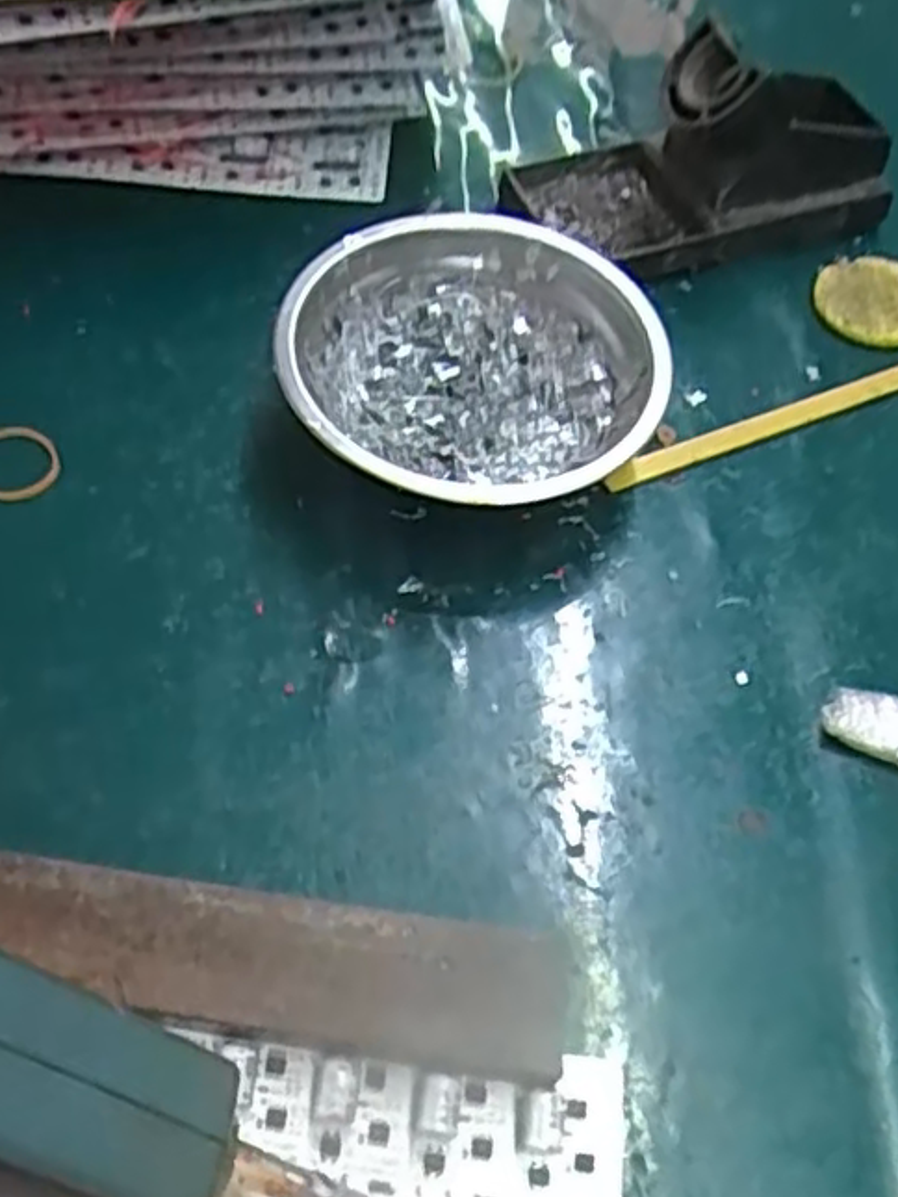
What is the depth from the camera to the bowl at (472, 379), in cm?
35.6
